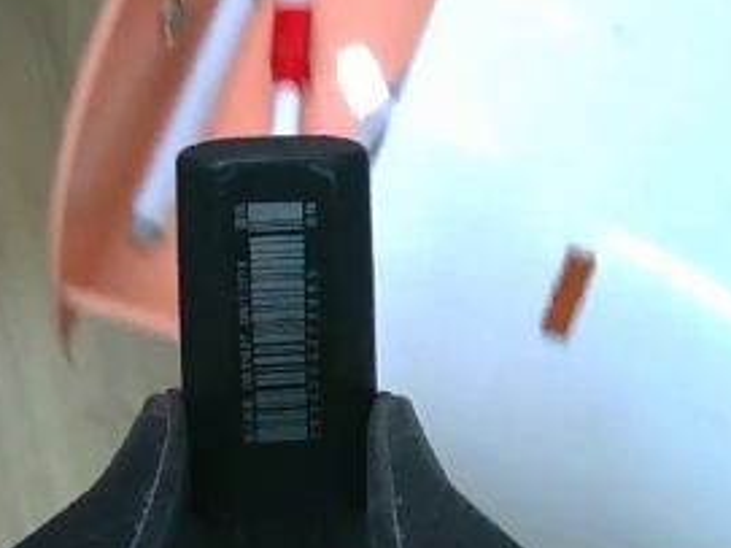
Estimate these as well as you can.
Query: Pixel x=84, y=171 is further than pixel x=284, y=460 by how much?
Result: 15.7 cm.
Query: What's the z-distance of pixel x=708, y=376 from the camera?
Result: 26.2 cm.
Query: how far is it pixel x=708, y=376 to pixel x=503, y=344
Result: 5.0 cm.
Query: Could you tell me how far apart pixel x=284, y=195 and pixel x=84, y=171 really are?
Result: 17.8 cm.
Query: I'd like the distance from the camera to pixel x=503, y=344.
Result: 26.8 cm.
